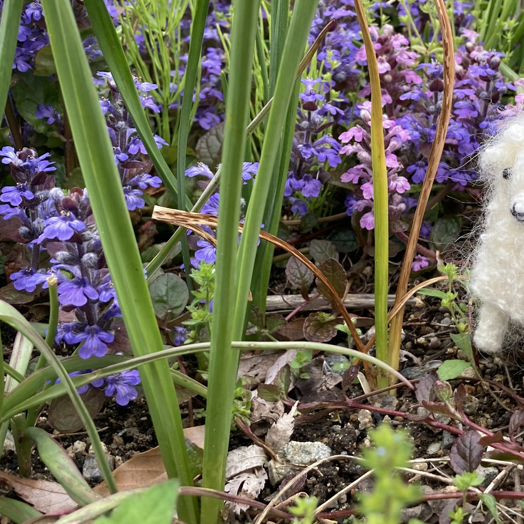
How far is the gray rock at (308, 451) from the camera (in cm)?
32.8
